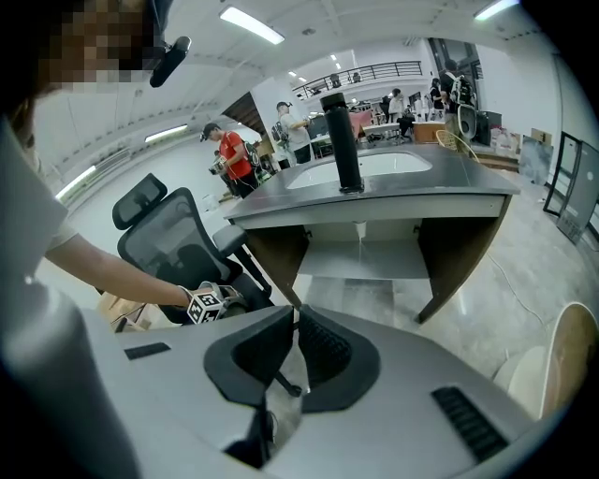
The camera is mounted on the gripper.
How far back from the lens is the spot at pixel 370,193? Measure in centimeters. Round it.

Depth: 24cm.

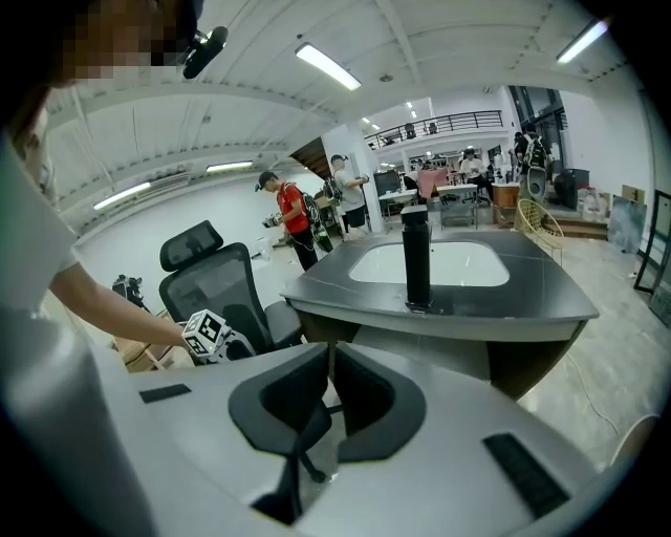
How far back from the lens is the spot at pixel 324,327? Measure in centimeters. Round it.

Depth: 65cm.

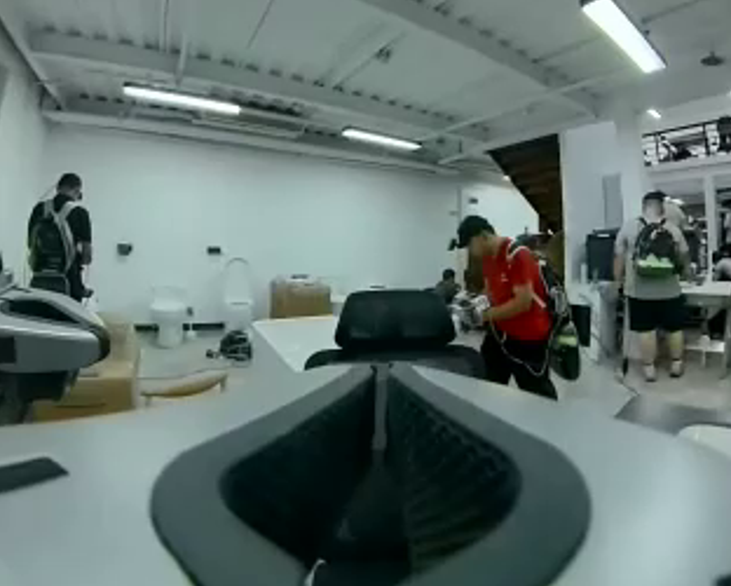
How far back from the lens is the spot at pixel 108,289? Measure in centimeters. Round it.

Depth: 415cm.

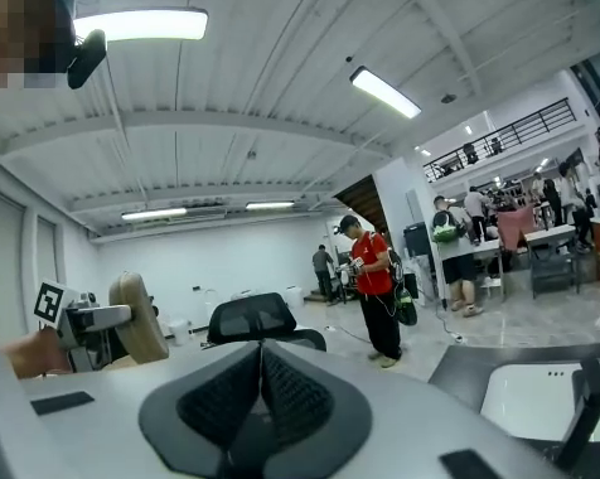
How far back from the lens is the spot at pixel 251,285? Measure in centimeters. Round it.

Depth: 476cm.

